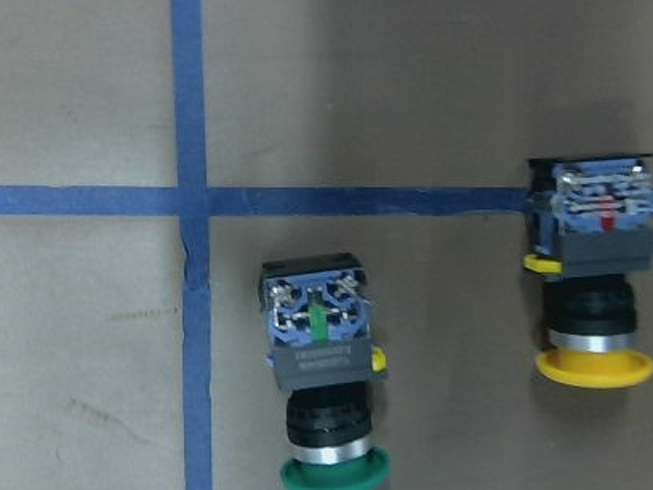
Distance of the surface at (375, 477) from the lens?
9 inches
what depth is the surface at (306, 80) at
9 inches
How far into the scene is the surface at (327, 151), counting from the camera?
9 inches
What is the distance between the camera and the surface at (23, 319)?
9 inches
